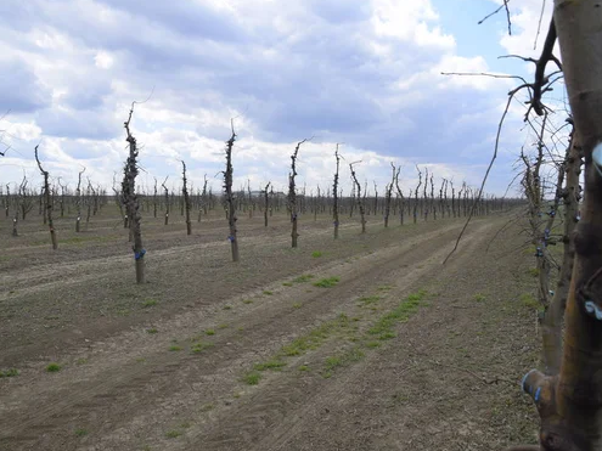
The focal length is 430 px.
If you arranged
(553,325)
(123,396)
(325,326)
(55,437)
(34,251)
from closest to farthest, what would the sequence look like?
1. (553,325)
2. (55,437)
3. (123,396)
4. (325,326)
5. (34,251)

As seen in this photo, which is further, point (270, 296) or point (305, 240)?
point (305, 240)

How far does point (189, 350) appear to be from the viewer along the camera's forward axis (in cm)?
800

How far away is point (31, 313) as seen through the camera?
33.8 feet

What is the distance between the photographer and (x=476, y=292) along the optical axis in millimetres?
12649

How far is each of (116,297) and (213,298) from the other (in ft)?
8.96

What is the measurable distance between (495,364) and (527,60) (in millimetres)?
6337

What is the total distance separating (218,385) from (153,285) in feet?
26.0

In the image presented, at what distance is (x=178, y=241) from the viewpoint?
93.2 feet

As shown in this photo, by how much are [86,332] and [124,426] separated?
431cm

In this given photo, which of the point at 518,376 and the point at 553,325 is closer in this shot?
the point at 553,325

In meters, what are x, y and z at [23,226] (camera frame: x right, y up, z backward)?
(-25.12, -0.12, -38.47)

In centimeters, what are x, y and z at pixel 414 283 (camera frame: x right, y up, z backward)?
(377, -195, -1431)

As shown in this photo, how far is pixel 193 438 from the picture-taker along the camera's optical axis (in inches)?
199

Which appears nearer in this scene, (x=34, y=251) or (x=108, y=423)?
(x=108, y=423)

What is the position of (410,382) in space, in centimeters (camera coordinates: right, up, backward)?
(160, -230, -632)

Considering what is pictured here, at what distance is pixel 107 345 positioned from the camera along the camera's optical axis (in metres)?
8.30

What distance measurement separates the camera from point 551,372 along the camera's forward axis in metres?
1.75

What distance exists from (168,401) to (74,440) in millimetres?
1248

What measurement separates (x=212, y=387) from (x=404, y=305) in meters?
6.36

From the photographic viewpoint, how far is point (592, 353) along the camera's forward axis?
113 cm

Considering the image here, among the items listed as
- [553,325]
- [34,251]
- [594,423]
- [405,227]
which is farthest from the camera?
[405,227]

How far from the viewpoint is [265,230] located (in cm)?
3785
